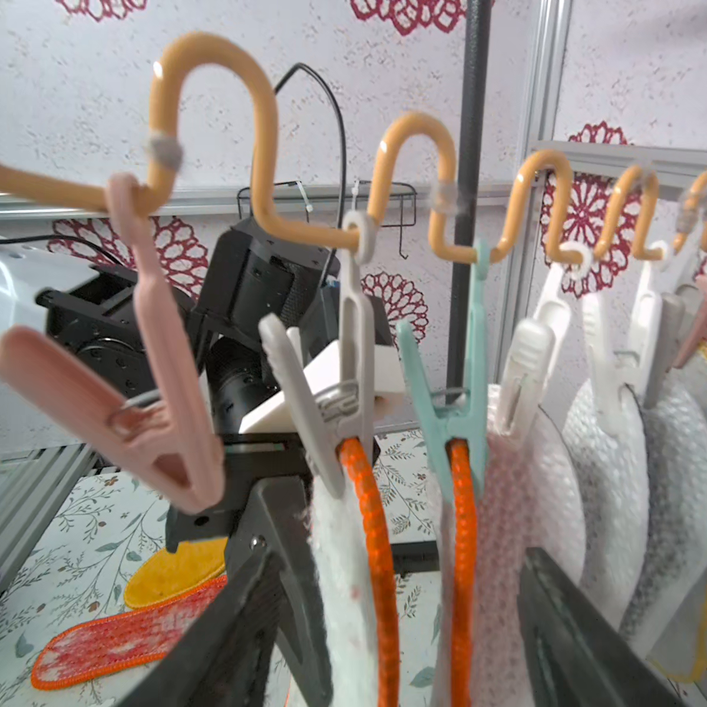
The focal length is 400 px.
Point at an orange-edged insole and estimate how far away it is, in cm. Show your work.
Position in the image: (129, 639)
Endpoints: (122, 613), (140, 664)
Apparent size = √((140 − 122)² + (664 − 613)²) = 54 px
Real size ≈ 5.7 cm
Depth = focal length × real size / apparent size = 400 × 5.7 / 54 = 42.2 cm
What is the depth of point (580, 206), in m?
0.545
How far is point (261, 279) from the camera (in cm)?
23.0
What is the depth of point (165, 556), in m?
0.484
